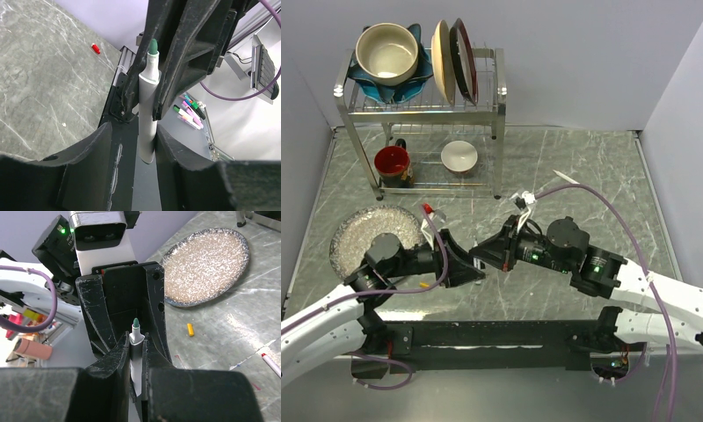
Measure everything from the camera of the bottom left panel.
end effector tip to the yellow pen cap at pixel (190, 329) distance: 30.6 centimetres
